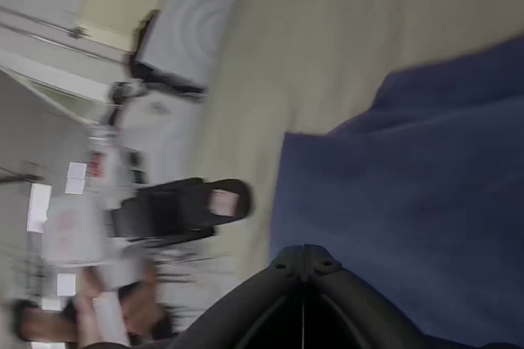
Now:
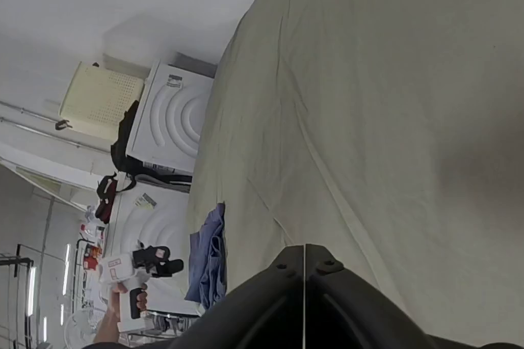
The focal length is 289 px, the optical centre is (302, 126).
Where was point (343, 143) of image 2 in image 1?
[375, 17]
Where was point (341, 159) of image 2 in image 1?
[371, 32]
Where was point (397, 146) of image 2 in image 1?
[438, 11]
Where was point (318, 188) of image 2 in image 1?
[342, 65]
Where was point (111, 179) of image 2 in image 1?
[124, 85]
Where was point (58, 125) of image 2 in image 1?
[73, 34]
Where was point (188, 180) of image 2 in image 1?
[201, 93]
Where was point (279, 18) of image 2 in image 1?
out of view
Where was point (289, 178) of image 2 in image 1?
[309, 62]
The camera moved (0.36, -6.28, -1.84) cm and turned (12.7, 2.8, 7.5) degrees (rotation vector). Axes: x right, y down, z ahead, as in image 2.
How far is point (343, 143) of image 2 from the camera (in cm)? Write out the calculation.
In image 1: (375, 17)
Lens distortion: too large to triangulate
Depth ≈ 26.9 cm
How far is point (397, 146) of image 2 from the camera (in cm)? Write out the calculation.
In image 1: (438, 11)
Lens distortion: too large to triangulate
Depth ≈ 20.7 cm
